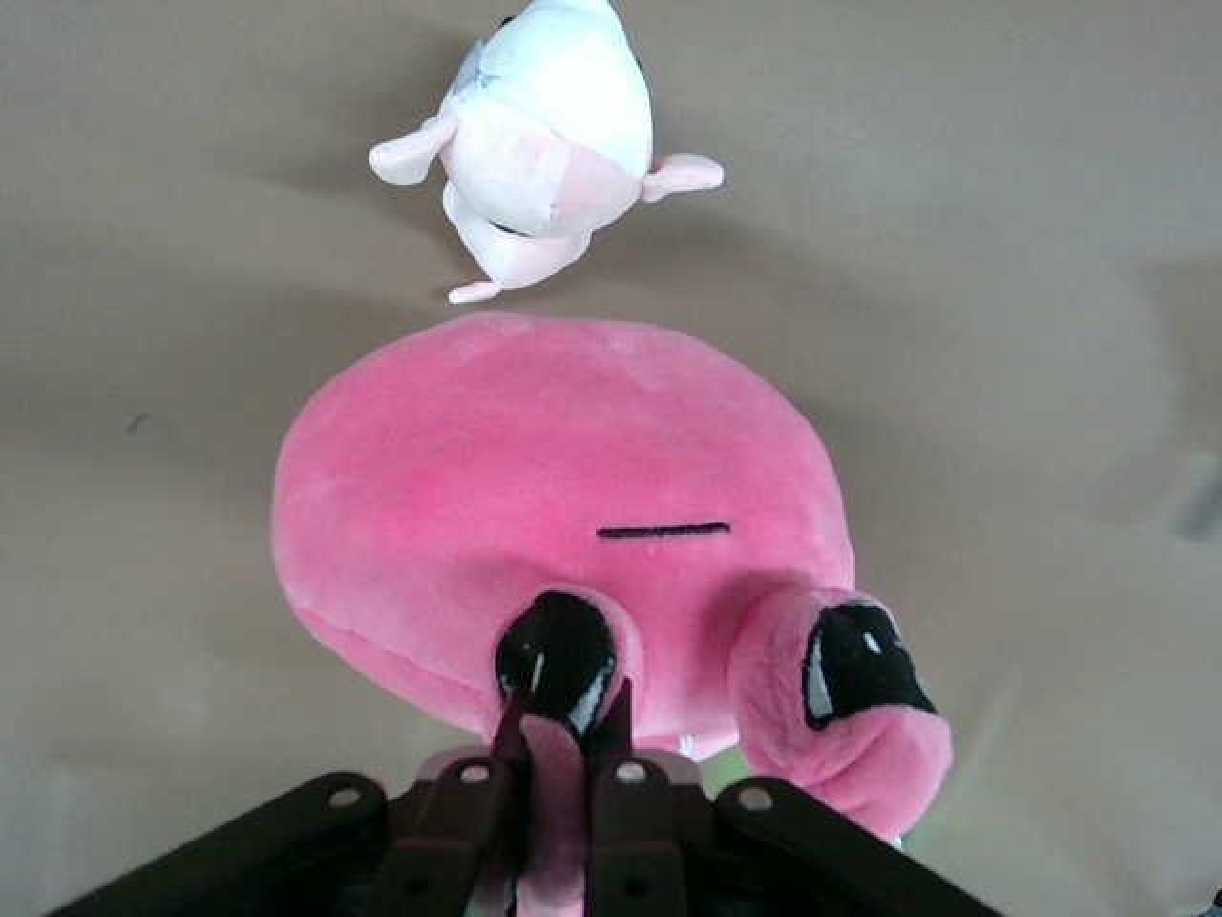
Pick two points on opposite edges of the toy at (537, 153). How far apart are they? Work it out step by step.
Physical span ≈ 10.2 cm
Endpoints: (474, 46), (589, 240)
Span in pixels = √((589 - 474)² + (240 - 46)²) = 226 px
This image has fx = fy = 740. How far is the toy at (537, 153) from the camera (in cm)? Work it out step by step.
Distance from the camera = focal length × physical span / span in pixels = 740 × 10.2 / 226 = 33.4 cm
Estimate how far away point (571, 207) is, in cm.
34.6
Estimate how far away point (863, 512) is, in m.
0.641
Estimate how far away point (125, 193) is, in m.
0.434
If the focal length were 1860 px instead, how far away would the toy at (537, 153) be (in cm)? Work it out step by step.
Distance from the camera = focal length × physical span / span in pixels = 1860 × 10.2 / 226 = 83.9 cm
